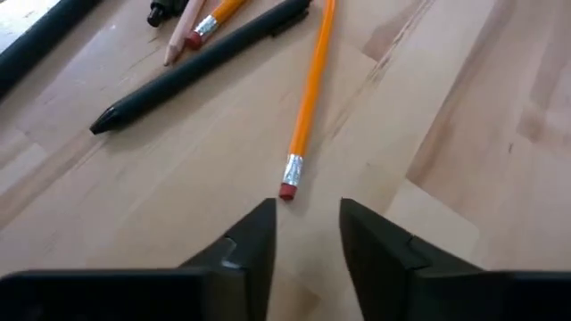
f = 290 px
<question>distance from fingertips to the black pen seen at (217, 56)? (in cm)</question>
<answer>Roughly 9.6 cm</answer>
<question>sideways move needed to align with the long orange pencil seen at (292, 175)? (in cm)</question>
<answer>Left by 0.8 cm</answer>
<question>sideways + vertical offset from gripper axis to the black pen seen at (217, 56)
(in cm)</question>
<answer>Left by 4.7 cm, then up by 5.6 cm</answer>
